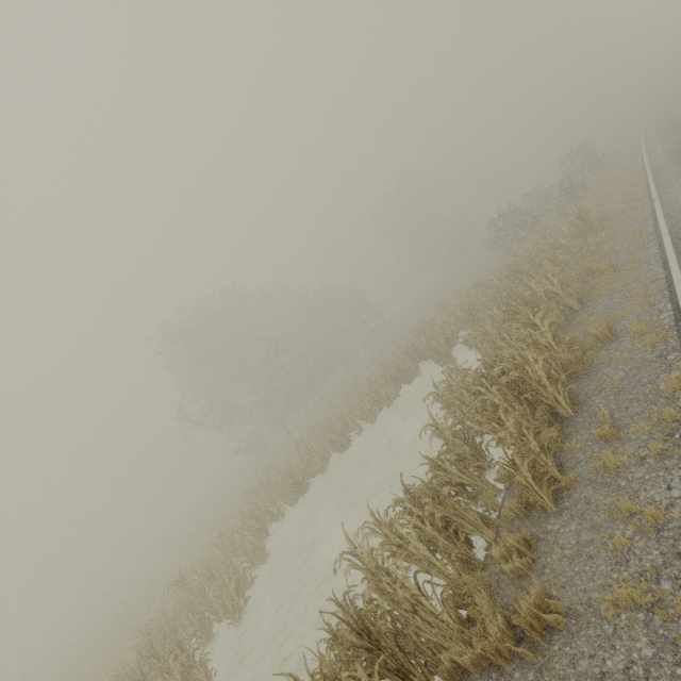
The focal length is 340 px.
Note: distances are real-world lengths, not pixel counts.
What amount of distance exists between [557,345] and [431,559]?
581 centimetres

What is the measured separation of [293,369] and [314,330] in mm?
5824

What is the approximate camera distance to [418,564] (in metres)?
5.80

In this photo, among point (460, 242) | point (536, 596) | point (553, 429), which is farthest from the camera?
point (460, 242)

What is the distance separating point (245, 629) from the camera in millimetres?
11102

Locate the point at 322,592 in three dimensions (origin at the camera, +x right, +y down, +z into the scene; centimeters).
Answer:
(-52, 743, 1005)

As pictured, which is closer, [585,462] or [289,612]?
[585,462]

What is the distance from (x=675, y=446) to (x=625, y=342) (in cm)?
369

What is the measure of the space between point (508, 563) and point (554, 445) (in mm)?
2560

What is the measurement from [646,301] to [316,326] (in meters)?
34.8

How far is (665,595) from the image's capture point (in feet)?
11.9

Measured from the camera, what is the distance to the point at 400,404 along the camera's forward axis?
63.6 feet

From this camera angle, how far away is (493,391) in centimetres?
751

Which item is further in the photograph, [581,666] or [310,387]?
[310,387]

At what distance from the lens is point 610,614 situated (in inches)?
150

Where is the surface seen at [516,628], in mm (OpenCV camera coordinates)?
(2329, 3807, 4504)

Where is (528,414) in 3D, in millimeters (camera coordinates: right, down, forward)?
(4167, 1641, 7555)

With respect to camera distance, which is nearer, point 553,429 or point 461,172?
point 553,429

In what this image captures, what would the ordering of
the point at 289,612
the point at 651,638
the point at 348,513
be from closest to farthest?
the point at 651,638
the point at 289,612
the point at 348,513

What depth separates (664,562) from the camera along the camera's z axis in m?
3.92

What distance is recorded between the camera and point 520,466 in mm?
5504
